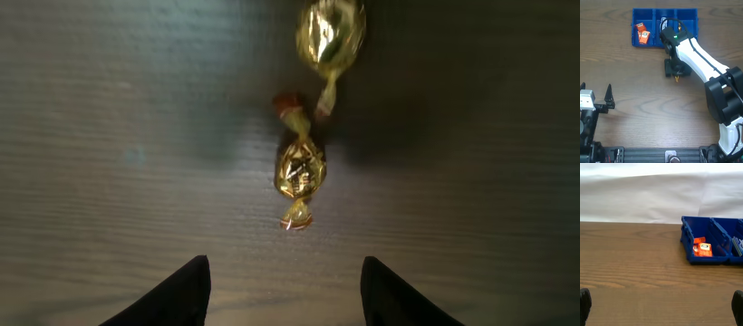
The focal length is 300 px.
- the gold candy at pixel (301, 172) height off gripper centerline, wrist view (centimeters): up: 1.7
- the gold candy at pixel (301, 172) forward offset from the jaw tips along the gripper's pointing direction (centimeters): 2.7
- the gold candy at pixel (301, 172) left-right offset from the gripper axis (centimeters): right: 0.4
